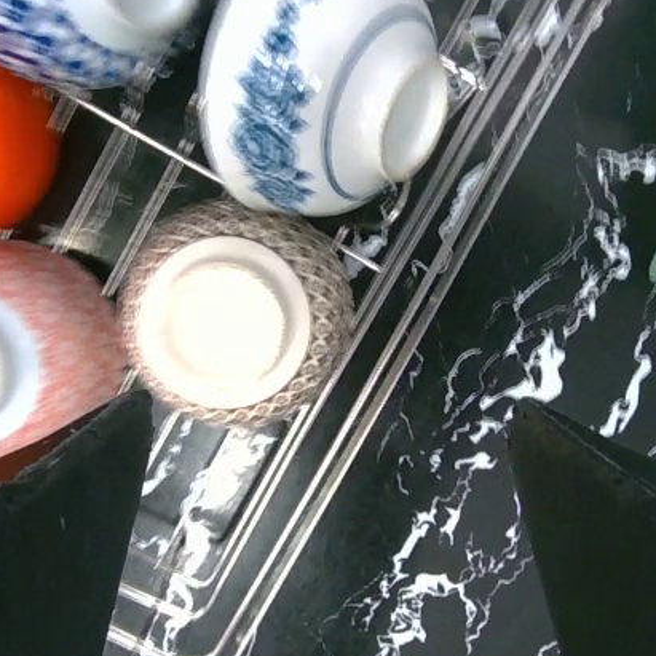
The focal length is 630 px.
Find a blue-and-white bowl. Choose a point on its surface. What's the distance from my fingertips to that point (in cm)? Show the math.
Where the fingertips would meet: at (324, 410), depth ≈ 14.9 cm
Blue-and-white bowl: at (323, 86), depth ≈ 21.9 cm
Ahead = object depth - fingertip depth = 21.9 - 14.9 = 7.0 cm
Right of the fingertips ≈ -0.1 cm
Down from the fingertips ≈ -10.5 cm
Total distance = √(ahead² + right² + down²) = √(7.0² + (-0.1)² + (-10.5)²) = 12.6 cm
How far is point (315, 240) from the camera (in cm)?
30.0
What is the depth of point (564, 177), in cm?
35.1
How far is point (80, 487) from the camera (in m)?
0.109
